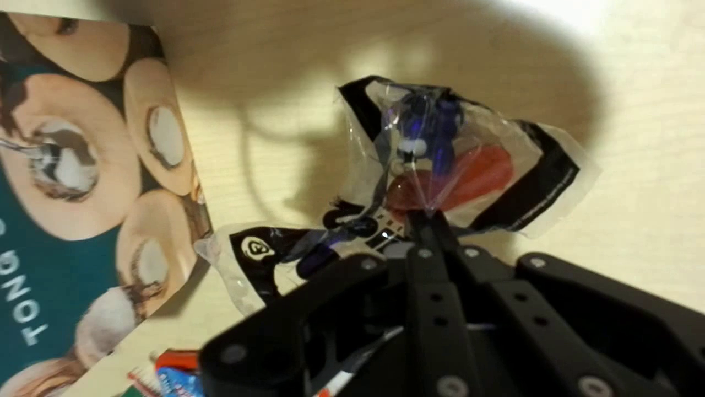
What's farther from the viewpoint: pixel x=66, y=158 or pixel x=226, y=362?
Pixel x=66, y=158
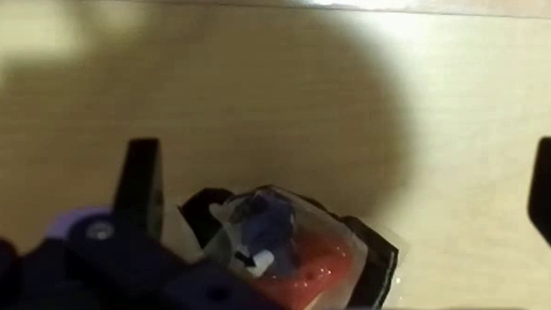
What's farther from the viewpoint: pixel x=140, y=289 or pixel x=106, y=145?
Pixel x=106, y=145
